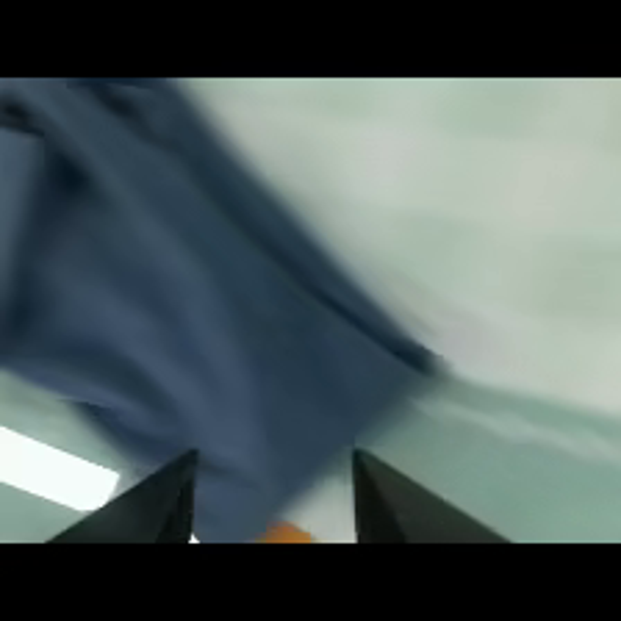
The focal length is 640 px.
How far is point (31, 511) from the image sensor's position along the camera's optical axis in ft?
1.569

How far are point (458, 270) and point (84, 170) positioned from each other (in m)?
0.229

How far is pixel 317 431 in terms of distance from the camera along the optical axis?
36.6cm

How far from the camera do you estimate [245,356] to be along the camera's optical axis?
0.371m

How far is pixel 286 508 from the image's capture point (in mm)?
390

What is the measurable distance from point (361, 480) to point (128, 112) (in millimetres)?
280

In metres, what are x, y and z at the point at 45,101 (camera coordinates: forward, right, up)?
(0.379, -0.133, 0.145)

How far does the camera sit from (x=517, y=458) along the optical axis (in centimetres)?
32.2

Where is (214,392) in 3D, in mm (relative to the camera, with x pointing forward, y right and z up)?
(387, -33, -29)

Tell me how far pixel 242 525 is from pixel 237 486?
27 millimetres

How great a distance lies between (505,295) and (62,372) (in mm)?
281

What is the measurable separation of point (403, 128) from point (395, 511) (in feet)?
0.713

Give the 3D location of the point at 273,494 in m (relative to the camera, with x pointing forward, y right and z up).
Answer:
(0.392, 0.002, -0.093)

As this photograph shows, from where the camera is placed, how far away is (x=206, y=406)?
39.3 cm

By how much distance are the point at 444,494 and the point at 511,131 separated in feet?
0.611

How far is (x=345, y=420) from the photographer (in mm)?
358

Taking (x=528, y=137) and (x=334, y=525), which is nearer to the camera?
(x=528, y=137)

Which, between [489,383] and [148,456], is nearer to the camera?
[489,383]

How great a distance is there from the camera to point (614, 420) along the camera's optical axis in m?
0.299

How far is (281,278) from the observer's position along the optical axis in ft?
1.167
